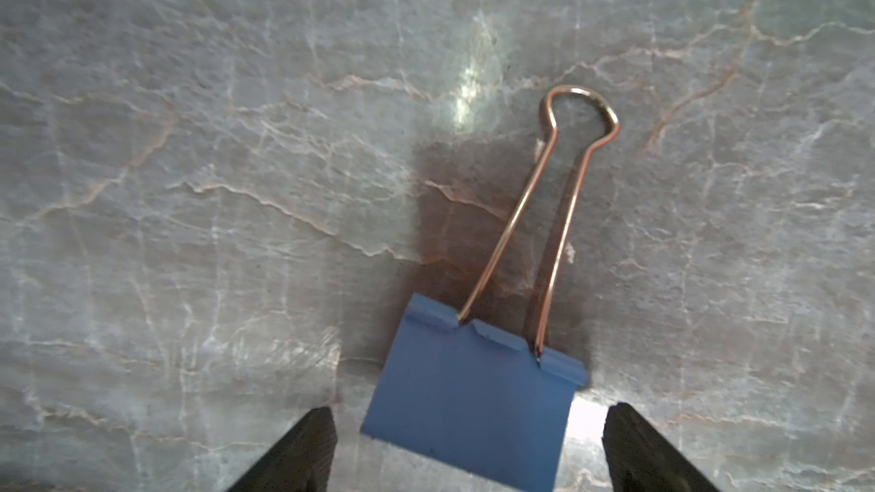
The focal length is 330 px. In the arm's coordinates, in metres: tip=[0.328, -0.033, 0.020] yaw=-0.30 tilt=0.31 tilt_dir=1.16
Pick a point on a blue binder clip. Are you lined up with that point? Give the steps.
Blue binder clip: pixel (471, 401)
Going straight down, the gripper lands at: (470, 420)
Error right in the image: about 0.000 m
Error up in the image: about 0.011 m
Image right, in the arm's axes = (cos(yaw), sin(yaw)) = (cos(-0.30), sin(-0.30)) = (0.955, -0.296)
Image up, in the arm's axes = (-sin(yaw), cos(yaw)) = (0.296, 0.955)
Move = error right * image right + error up * image up = 0.000 * (0.955, -0.296) + 0.011 * (0.296, 0.955) = (0.003, 0.011) m
Goal = tip + move = (0.328, -0.033) + (0.003, 0.011) = (0.331, -0.022) m
Distance to move = sqrt(0.003^2 + 0.011^2) = 0.011 m
Lined up (within 0.02 m)? 0.011 < 0.02, so yes
